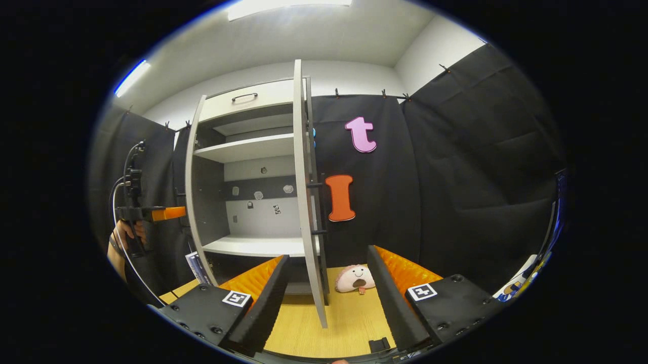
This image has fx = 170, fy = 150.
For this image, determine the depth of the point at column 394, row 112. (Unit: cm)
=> 92.7 cm
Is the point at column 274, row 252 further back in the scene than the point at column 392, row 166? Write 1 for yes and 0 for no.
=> 0
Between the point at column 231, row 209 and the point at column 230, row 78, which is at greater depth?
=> the point at column 230, row 78
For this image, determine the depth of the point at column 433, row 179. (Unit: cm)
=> 78.0 cm
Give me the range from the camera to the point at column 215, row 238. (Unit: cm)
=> 55.5 cm
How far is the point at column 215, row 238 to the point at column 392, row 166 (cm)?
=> 102.4 cm
